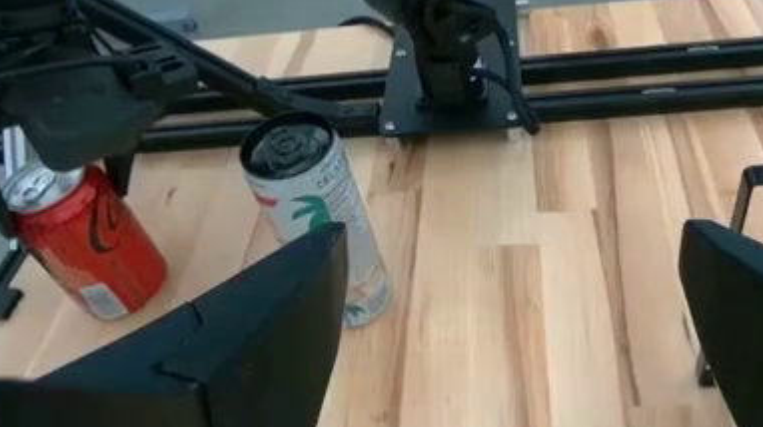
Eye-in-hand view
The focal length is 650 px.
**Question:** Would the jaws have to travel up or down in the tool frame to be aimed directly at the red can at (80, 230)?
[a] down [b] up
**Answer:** [a]

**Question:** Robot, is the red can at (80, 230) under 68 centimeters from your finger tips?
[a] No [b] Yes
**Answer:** [b]

